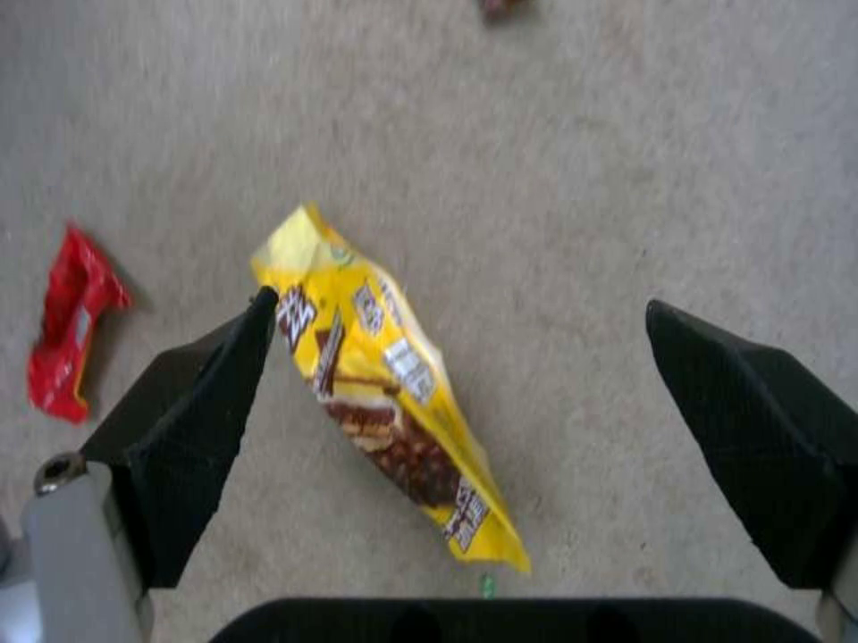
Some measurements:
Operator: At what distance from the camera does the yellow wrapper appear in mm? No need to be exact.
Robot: 237 mm.
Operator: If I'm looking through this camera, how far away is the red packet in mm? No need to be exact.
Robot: 202 mm.
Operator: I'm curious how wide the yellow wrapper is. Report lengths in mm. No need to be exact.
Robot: 63 mm.
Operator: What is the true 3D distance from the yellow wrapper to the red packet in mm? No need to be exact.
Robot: 151 mm.
